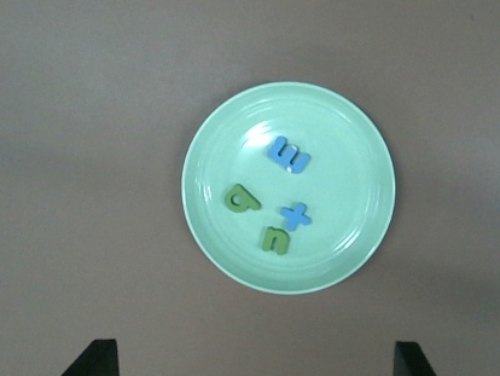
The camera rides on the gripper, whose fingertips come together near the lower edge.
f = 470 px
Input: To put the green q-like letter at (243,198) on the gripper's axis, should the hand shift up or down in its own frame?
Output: Up
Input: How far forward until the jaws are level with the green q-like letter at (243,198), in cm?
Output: 29.7 cm
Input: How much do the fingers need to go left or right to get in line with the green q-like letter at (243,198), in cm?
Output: Left by 3.1 cm
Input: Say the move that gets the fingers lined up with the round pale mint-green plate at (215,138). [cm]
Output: Left by 5.6 cm, then up by 8.6 cm
